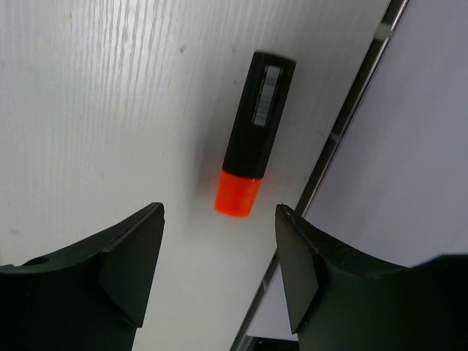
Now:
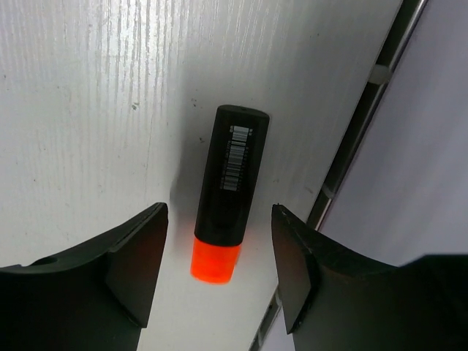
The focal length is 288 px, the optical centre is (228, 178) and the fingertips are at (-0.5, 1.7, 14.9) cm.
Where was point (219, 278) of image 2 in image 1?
[240, 211]
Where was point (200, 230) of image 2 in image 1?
[228, 163]
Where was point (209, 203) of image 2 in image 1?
[240, 137]
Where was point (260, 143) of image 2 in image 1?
[287, 85]
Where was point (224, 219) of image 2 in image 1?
[250, 152]
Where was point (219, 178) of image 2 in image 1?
[251, 113]
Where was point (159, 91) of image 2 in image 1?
[201, 36]
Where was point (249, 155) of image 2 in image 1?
[278, 94]
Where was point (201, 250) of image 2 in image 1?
[227, 182]
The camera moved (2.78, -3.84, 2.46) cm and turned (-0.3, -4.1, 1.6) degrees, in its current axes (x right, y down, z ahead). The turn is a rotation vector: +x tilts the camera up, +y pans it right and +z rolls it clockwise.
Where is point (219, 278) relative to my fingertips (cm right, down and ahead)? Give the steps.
Same point in image 1: (240, 211)
Lens distortion: small
With the camera's turn undone = (240, 211) rotated by (0.3, 4.1, -1.6) degrees = (262, 209)
Shift in y = 209 − 278 = -69 px
Pixels from centre = 209 − 178 = 31 px
Depth = (focal length × move down − pixels from centre × move ahead) / shift = (288 × (-3.84) − 31 × 2.46) / (-69) = (-1105.92 − 76.26) / (-69) = -1182.18 / (-69) = 17.1 cm
Right of the camera = (x − centre x) × depth / focal length = (219 − 228) × 17.1 / 288 = -0.5 cm
Down from the camera = (y − centre y) × depth / focal length = (278 − 178) × 17.1 / 288 = 5.9 cm
Offset = (right, down, depth) − fingertips = (-0.5, 5.9, 17.1) − (-0.5, 1.7, 14.9) = (0.0, 4.2, 2.2) cm
Between the fingers? no
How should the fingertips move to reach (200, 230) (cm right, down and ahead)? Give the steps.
Same point in image 1: (228, 163)
Lens distortion: small
With the camera's turn undone = (228, 163) rotated by (0.3, 4.1, -1.6) degrees = (248, 161)
Shift in y = 161 − 230 = -69 px
Pixels from centre = 161 − 178 = -17 px
Depth = (focal length × move down − pixels from centre × move ahead) / shift = (288 × (-3.84) − (-17) × 2.46) / (-69) = (-1105.92 − (-41.82)) / (-69) = -1064.1 / (-69) = 15.4 cm
Right of the camera = (x − centre x) × depth / focal length = (200 − 228) × 15.4 / 288 = -1.5 cm
Down from the camera = (y − centre y) × depth / focal length = (230 − 178) × 15.4 / 288 = 2.8 cm
Offset = (right, down, depth) − fingertips = (-1.5, 2.8, 15.4) − (-0.5, 1.7, 14.9) = (-1.0, 1.1, 0.5) cm
Between the fingers? maybe
